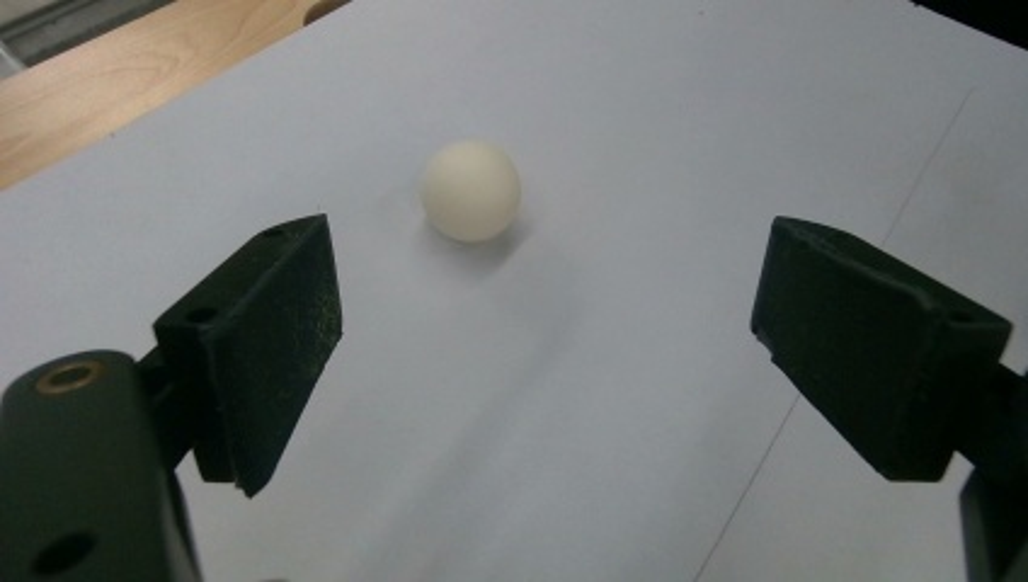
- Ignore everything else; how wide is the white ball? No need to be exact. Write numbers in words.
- Four centimetres
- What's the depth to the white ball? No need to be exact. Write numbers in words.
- Nineteen centimetres
